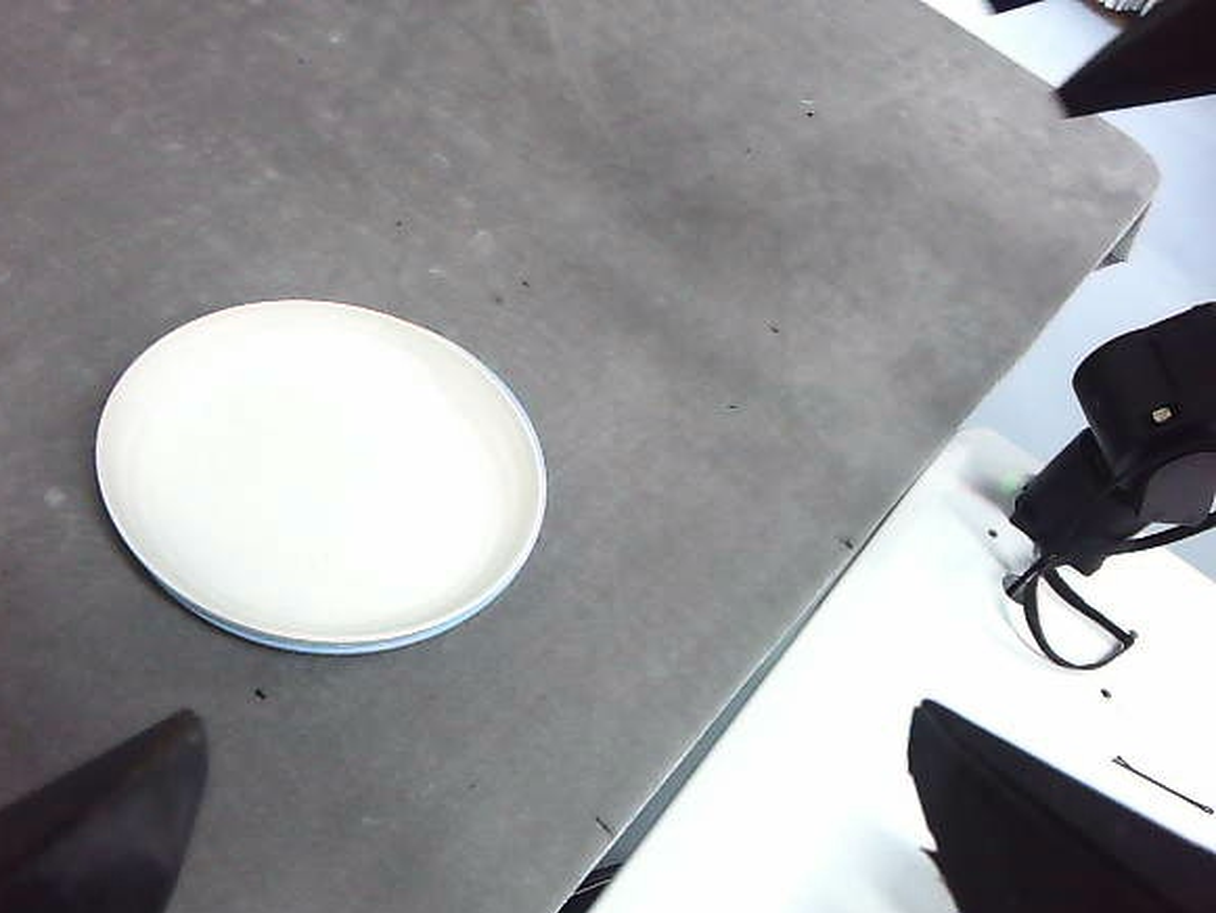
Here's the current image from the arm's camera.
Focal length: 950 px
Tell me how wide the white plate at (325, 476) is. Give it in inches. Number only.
8.3
